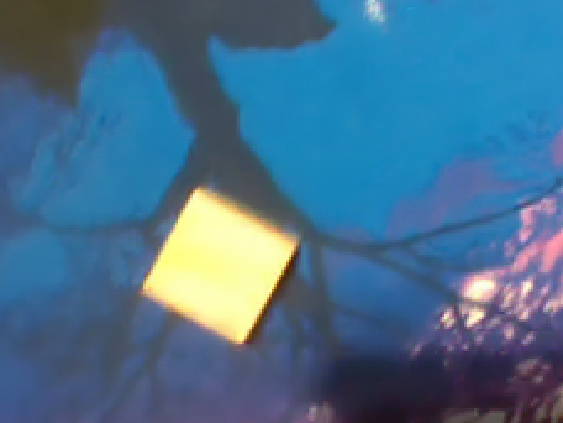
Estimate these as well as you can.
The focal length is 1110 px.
Estimate the real-world distance between the surface at 156,260 and the surface at 193,171.
About 38 millimeters.
Checking: how far is the surface at 156,260 from my camera right now?
About 287 millimeters.
Along the viewing direction, how far away is the surface at 166,16?
About 314 millimeters.
depth of the surface at 193,171
About 316 millimeters.
What distance is the surface at 221,100 from the camera at?
About 314 millimeters.
Along the viewing direction, how far away is the surface at 146,102?
About 316 millimeters.
Range to the surface at 188,117?
About 315 millimeters.
